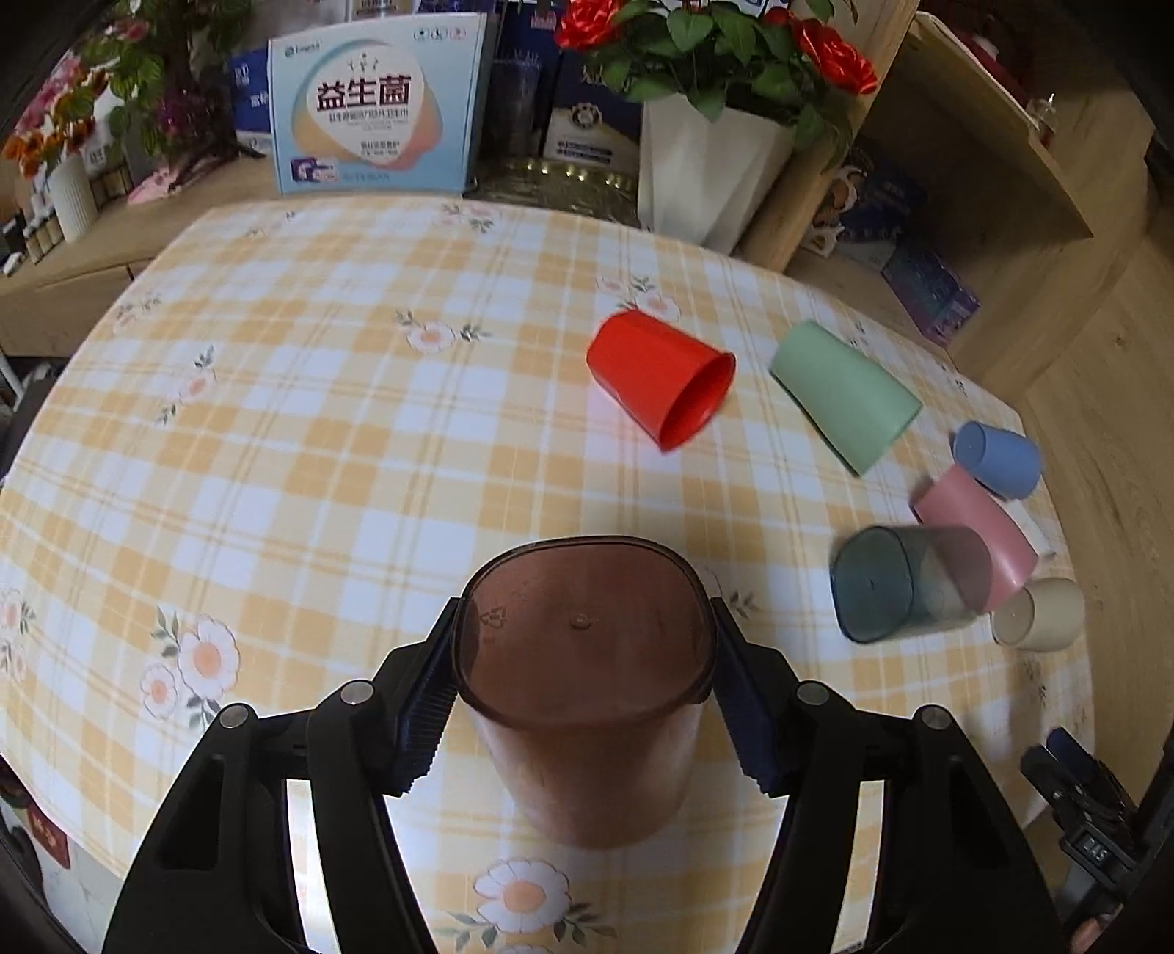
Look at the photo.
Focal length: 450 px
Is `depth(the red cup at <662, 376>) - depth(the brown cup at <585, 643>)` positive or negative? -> positive
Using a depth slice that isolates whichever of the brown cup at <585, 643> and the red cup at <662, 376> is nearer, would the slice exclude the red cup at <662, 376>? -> yes
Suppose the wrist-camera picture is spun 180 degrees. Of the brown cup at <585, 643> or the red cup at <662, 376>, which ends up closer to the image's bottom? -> the red cup
